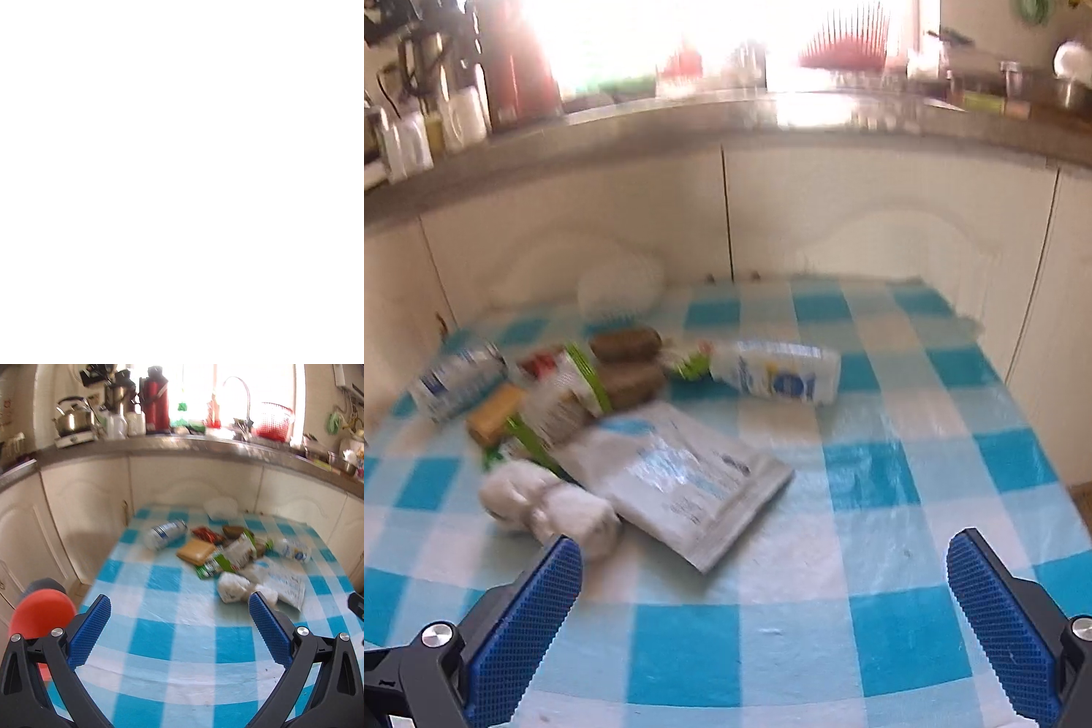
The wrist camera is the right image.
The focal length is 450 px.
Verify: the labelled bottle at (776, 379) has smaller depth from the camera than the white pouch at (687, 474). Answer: No
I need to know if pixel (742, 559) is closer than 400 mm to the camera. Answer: Yes
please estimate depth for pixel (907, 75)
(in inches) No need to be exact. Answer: 30 in
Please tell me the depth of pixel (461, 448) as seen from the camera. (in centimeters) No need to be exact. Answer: 32 cm
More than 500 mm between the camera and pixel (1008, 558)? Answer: No
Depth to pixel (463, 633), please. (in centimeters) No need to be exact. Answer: 6 cm
